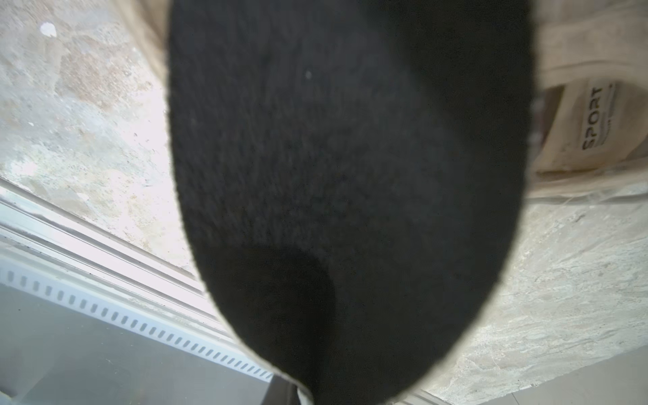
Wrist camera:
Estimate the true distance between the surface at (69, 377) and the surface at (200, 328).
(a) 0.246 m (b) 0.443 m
(a) 0.246 m
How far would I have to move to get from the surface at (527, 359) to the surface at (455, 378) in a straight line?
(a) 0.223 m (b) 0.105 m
(b) 0.105 m
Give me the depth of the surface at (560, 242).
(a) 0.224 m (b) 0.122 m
(a) 0.224 m
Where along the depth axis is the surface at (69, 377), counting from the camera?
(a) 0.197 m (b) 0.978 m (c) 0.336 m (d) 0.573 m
(c) 0.336 m
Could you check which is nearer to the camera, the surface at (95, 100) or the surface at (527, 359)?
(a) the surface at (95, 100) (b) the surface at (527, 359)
(a) the surface at (95, 100)
